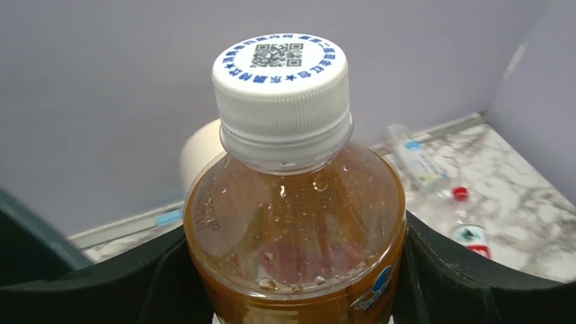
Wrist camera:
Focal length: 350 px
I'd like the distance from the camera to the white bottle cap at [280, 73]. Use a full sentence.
The white bottle cap at [280, 73] has a depth from the camera of 7.8 cm.
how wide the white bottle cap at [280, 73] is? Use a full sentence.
The span of the white bottle cap at [280, 73] from edge to edge is 3.0 cm.
